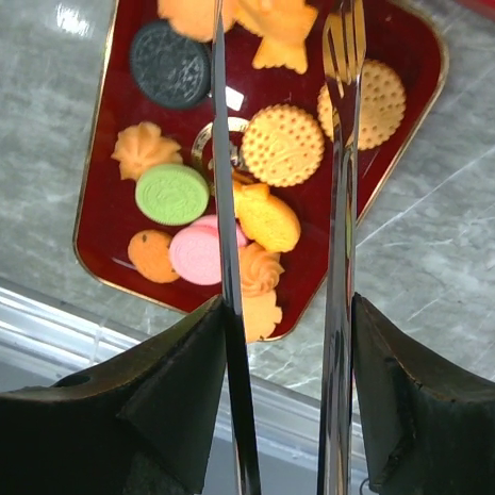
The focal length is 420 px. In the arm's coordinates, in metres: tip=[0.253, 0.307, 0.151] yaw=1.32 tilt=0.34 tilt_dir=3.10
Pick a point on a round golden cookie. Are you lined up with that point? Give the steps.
Round golden cookie: pixel (282, 143)
Spot straight below the gripper: (313, 174)
Offset right in the image ≈ -0.018 m
Offset up in the image ≈ 0.023 m
Image right, in the arm's axes = (cos(yaw), sin(yaw)) = (cos(1.32), sin(1.32)) = (0.248, 0.969)
Image up, in the arm's axes = (-sin(yaw), cos(yaw)) = (-0.969, 0.248)
Move = offset right × image right + offset up × image up = -0.018 × (0.248, 0.969) + 0.023 × (-0.969, 0.248) = (-0.027, -0.012) m
Goal = tip + move = (0.253, 0.307) + (-0.027, -0.012) = (0.226, 0.295) m
Length of the move = √((-0.027)² + (-0.012)²) = 0.030 m
Lined up (within 0.02 m)? 0.030 ≥ 0.02, so no
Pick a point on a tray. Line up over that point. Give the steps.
Tray: pixel (403, 37)
Spot straight below the gripper: (313, 174)
Offset right in the image ≈ 0.046 m
Offset up in the image ≈ 0.078 m
Image right, in the arm's axes = (cos(yaw), sin(yaw)) = (cos(1.32), sin(1.32)) = (0.248, 0.969)
Image up, in the arm's axes = (-sin(yaw), cos(yaw)) = (-0.969, 0.248)
Move = offset right × image right + offset up × image up = 0.046 × (0.248, 0.969) + 0.078 × (-0.969, 0.248) = (-0.064, 0.064) m
Goal = tip + move = (0.253, 0.307) + (-0.064, 0.064) = (0.189, 0.371) m
Length of the move = √((-0.064)² + 0.064²) = 0.091 m
Lined up before the move (within 0.02 m)? 0.091 ≥ 0.02, so no
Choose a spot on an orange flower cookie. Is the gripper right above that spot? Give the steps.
Orange flower cookie: pixel (141, 148)
Spot straight below the gripper: (313, 174)
Offset right in the image ≈ -0.105 m
Offset up in the image ≈ 0.018 m
Image right, in the arm's axes = (cos(yaw), sin(yaw)) = (cos(1.32), sin(1.32)) = (0.248, 0.969)
Image up, in the arm's axes = (-sin(yaw), cos(yaw)) = (-0.969, 0.248)
Move = offset right × image right + offset up × image up = -0.105 × (0.248, 0.969) + 0.018 × (-0.969, 0.248) = (-0.043, -0.097) m
Goal = tip + move = (0.253, 0.307) + (-0.043, -0.097) = (0.210, 0.210) m
Length of the move = √((-0.043)² + (-0.097)²) = 0.106 m
Lined up (within 0.02 m)? 0.106 ≥ 0.02, so no
